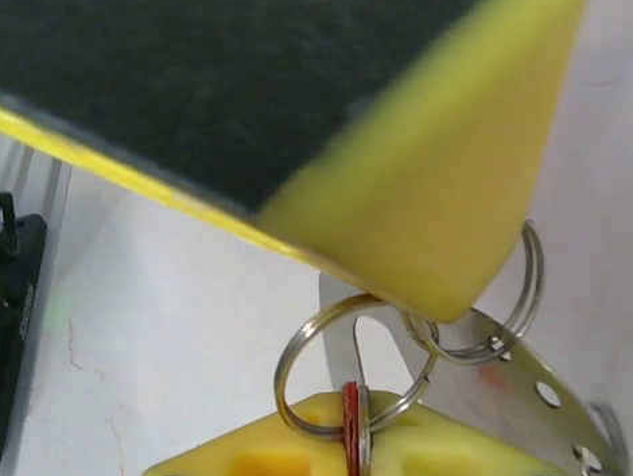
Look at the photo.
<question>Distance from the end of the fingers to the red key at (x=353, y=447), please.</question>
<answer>0.9 inches</answer>
